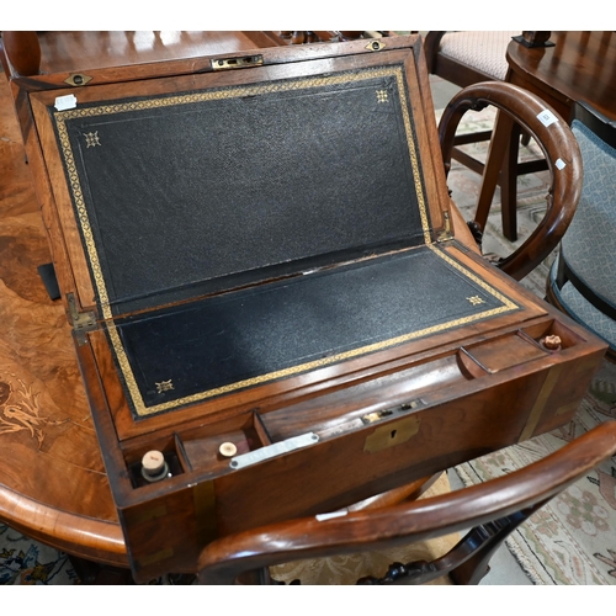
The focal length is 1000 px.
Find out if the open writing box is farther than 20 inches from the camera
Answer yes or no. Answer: yes
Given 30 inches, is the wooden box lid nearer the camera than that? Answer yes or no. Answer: no
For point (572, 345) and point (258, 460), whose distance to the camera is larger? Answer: Point (572, 345) is deeper.
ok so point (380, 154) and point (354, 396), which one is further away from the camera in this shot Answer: The more distant is point (380, 154).
